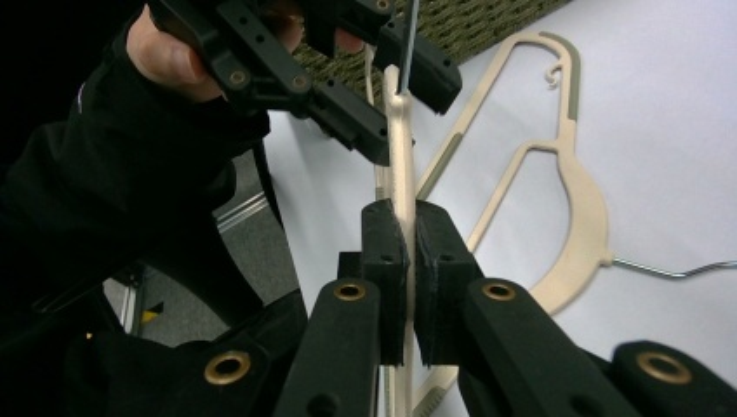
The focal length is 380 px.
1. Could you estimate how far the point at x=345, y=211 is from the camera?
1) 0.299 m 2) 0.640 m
1
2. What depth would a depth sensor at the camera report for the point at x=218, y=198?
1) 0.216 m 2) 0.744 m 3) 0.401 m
3
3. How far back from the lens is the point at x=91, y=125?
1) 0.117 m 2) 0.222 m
2
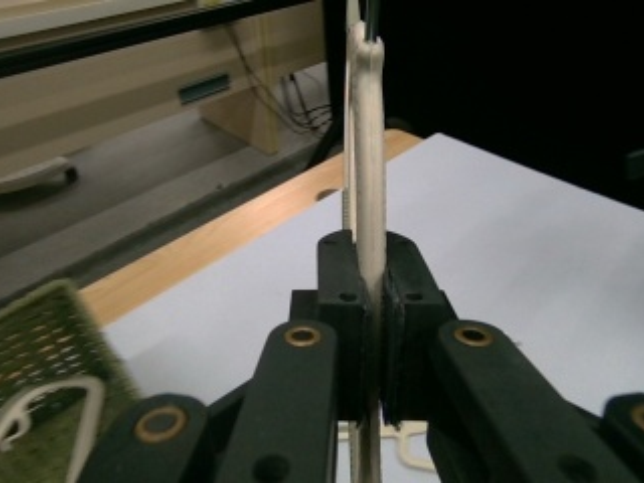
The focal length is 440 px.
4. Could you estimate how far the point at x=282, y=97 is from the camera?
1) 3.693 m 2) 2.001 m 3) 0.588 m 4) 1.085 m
2
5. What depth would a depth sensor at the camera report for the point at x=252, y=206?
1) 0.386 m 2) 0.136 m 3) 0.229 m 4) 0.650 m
4
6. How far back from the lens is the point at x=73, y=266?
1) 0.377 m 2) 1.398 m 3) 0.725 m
2
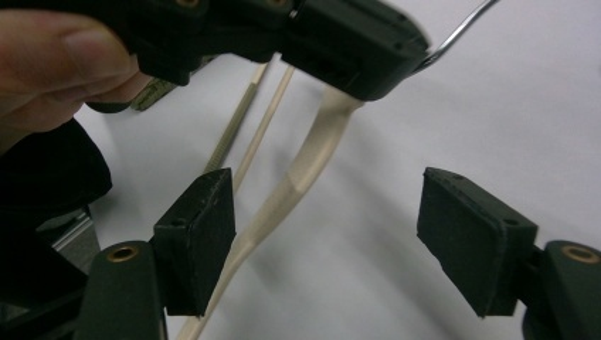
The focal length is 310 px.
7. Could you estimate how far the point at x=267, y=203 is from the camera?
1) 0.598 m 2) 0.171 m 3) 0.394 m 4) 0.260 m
2
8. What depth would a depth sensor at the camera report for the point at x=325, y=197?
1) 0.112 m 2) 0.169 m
2
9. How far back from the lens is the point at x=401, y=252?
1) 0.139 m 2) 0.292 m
1
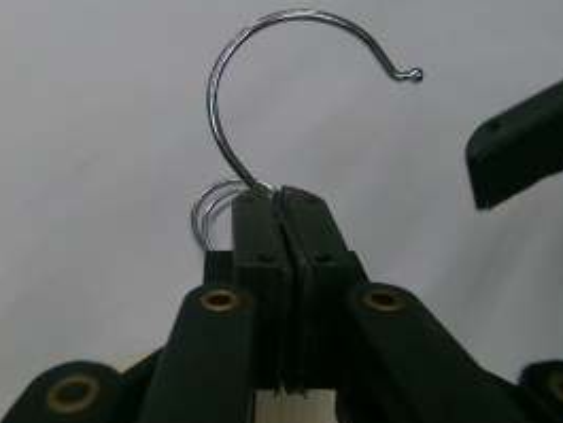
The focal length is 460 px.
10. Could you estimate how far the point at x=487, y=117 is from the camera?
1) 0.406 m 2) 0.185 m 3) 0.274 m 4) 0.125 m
3
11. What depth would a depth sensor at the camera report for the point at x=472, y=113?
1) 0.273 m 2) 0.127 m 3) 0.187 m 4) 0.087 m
1
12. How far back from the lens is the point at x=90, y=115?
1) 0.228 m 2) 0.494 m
1
